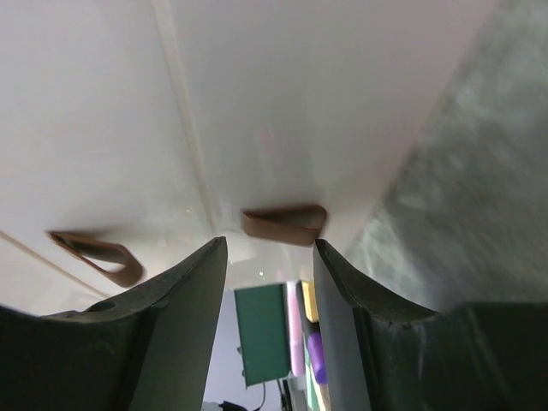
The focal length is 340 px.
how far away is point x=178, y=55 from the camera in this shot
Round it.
About 7 cm
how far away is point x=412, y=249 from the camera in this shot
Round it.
About 13 cm
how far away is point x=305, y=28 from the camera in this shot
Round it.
About 7 cm
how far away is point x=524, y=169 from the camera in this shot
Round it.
About 7 cm
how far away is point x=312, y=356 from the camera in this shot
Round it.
About 28 cm
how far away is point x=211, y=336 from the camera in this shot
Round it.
About 12 cm
